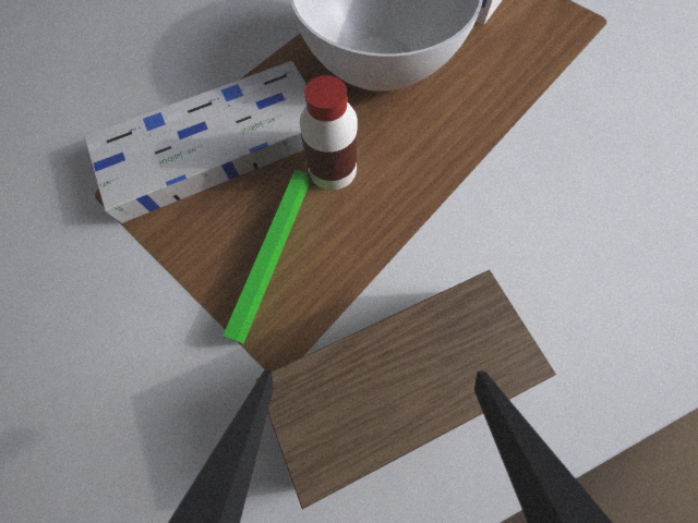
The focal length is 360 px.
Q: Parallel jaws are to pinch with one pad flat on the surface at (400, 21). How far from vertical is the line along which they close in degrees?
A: 45°
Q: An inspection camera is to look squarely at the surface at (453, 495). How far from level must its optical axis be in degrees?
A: 90°
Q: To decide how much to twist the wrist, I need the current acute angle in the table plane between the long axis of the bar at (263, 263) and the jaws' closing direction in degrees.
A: 73°
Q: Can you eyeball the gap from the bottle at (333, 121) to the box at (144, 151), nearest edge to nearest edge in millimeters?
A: 10 millimetres
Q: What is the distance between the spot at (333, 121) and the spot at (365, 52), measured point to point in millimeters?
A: 72 millimetres
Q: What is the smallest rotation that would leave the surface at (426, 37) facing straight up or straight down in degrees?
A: 46°
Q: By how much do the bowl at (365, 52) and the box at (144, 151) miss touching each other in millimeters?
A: 22 millimetres
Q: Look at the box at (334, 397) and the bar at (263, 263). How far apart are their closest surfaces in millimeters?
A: 38 millimetres
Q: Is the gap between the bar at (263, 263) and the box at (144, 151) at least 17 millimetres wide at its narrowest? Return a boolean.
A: True
